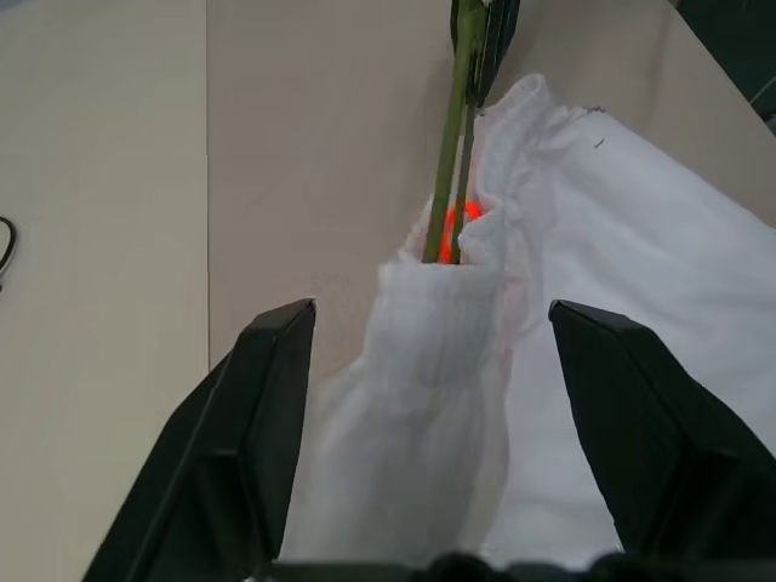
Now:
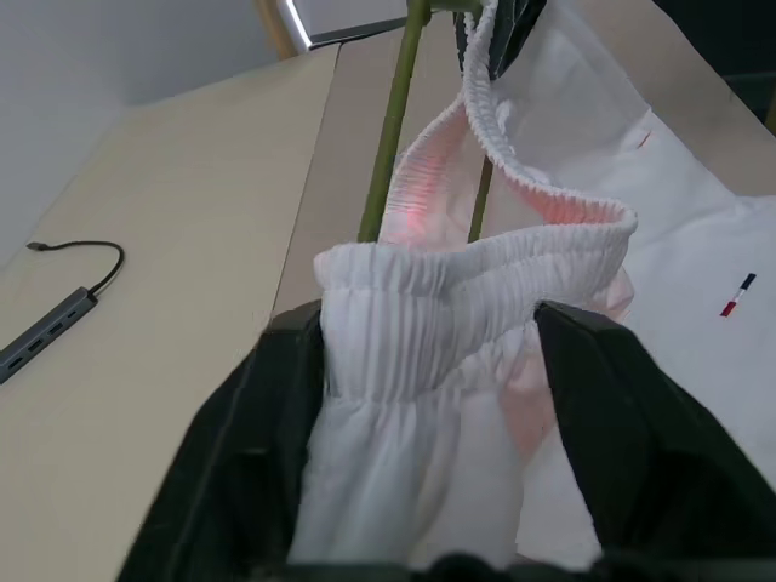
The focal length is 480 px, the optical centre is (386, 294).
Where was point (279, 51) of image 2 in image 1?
out of view
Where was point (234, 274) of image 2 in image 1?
[144, 237]
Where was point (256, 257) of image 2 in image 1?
[163, 214]
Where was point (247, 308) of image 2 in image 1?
[169, 273]
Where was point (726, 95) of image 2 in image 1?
out of view
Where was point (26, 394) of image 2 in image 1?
out of view
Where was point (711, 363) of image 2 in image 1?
[620, 267]
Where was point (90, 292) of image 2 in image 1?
out of view
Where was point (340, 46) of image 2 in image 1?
out of view
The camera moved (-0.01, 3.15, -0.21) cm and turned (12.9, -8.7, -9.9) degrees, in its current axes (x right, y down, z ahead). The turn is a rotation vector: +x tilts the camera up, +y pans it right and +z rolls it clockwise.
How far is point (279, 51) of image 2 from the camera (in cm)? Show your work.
Match in image 1: out of view, so can't triangulate
Depth by eye ~ 72.7 cm
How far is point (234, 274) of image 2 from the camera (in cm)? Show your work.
Match in image 1: (144, 237)
Lens distortion: small
Corrected for the turn = (144, 237) rotated by (-12.9, 8.7, 9.9) degrees = (234, 313)
Shift in y = 313 - 274 = 39 px
Pixels from centre = 313 - 294 = 19 px
Depth = (focal length * move down - pixels from centre * move ahead) / shift = (480 * 3.15 - 19 * (-0.21)) / 39 = (1512 - (-3.99)) / 39 = 1515.99 / 39 = 38.9 cm
